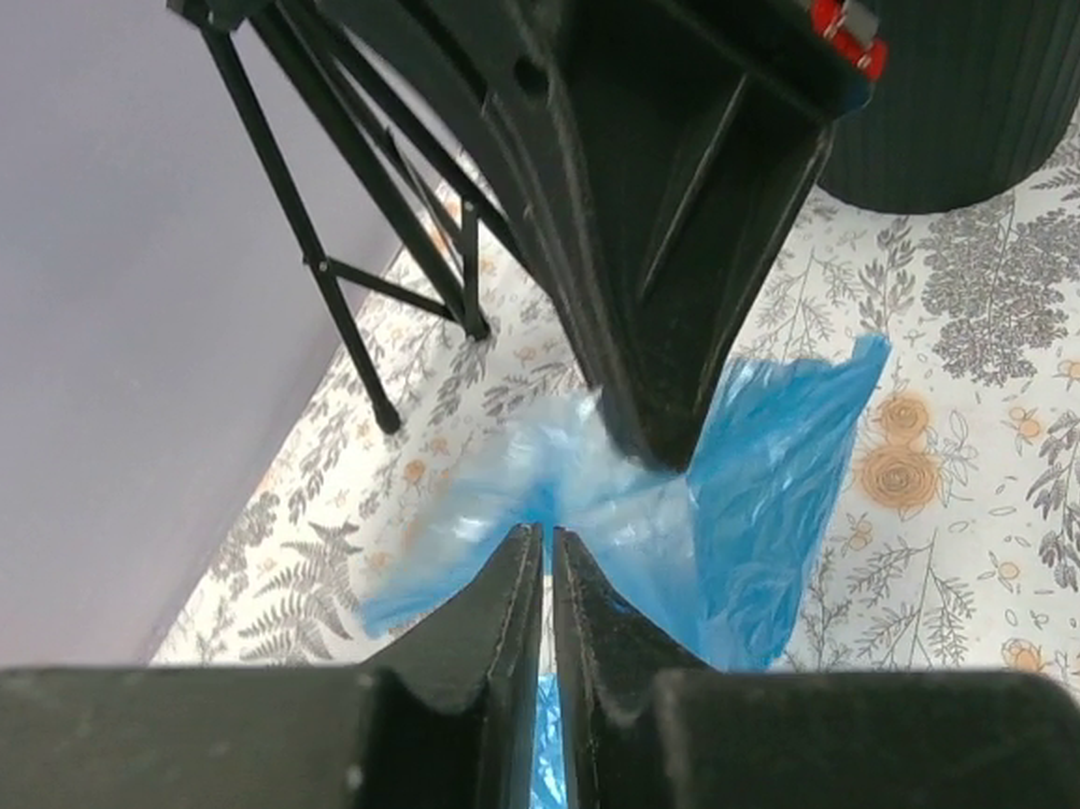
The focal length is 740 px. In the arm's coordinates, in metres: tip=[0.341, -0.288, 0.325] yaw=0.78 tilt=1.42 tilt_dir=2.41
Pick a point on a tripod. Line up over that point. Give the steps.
Tripod: at (333, 75)
Spot straight below the gripper: (739, 760)
Offset right in the image ~ -0.156 m
Offset up in the image ~ 0.337 m
Image right, in the arm's axes = (cos(yaw), sin(yaw)) = (cos(0.78), sin(0.78)) = (0.711, 0.703)
Image up, in the arm's axes = (-sin(yaw), cos(yaw)) = (-0.703, 0.711)
Move = offset right * image right + offset up * image up = -0.156 * (0.711, 0.703) + 0.337 * (-0.703, 0.711) = (-0.348, 0.130) m
New position = tip + move = (0.341, -0.288) + (-0.348, 0.130) = (-0.007, -0.158) m
Length of the move = sqrt((-0.348)**2 + 0.130**2) = 0.371 m
Lined up to begin with (within 0.02 m)? 0.371 >= 0.02, so no
